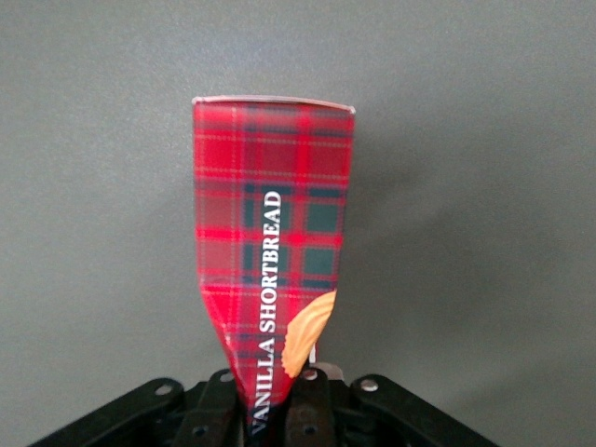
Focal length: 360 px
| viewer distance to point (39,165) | 19.3 centimetres. |
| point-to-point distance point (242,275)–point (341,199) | 3.2 centimetres. |
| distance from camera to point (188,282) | 20.8 centimetres. |
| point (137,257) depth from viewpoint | 20.5 centimetres. |
